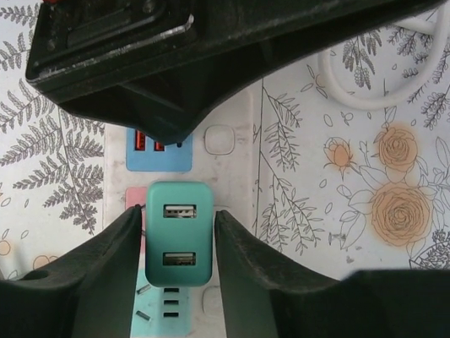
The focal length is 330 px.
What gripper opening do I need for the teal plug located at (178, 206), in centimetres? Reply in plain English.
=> In reality, the teal plug located at (178, 206) is 2.5 cm wide.
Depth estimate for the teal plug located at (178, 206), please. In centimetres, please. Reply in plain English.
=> From the lens, the teal plug located at (178, 206) is about 12.6 cm away.
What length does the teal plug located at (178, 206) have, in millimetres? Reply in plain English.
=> The longest measurement of the teal plug located at (178, 206) is around 39 mm.
